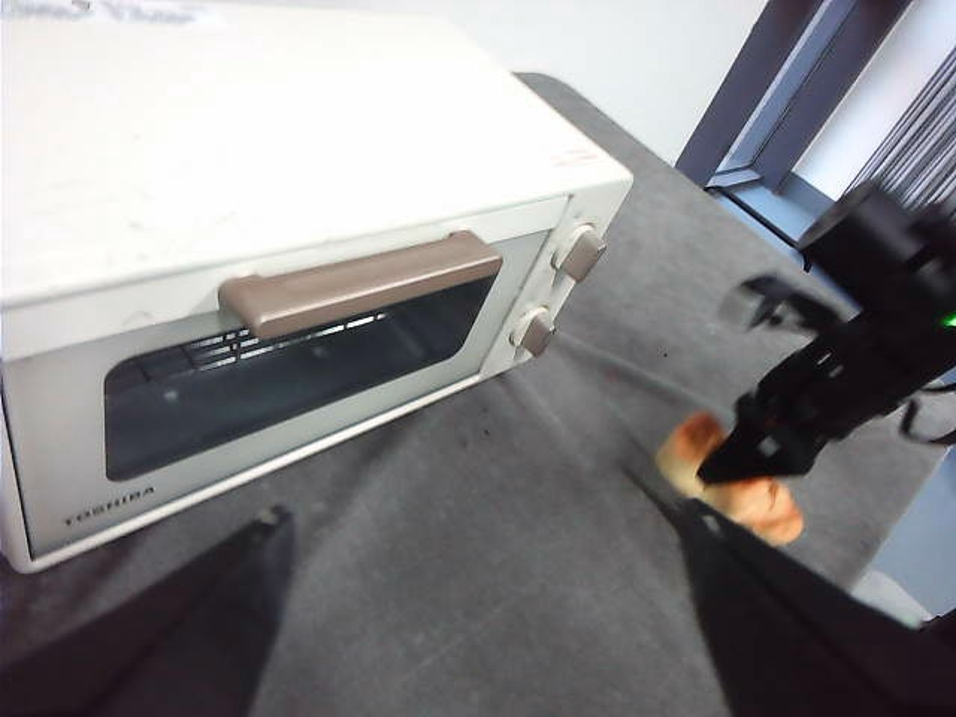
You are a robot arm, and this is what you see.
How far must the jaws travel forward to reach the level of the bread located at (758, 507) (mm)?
Estimated 303 mm.
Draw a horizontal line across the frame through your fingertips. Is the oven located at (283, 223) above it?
Yes.
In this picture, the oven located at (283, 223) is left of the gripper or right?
Left for the oven located at (283, 223).
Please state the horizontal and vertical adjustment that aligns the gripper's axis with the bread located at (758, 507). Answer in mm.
It's 186 mm to the right and 191 mm down in the gripper's frame.
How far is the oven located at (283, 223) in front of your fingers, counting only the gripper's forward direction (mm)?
170 mm.
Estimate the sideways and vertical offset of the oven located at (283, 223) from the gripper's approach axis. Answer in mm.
In the gripper's own frame, pointing the fingers straight at the oven located at (283, 223) calls for a shift of 84 mm to the left and 27 mm up.
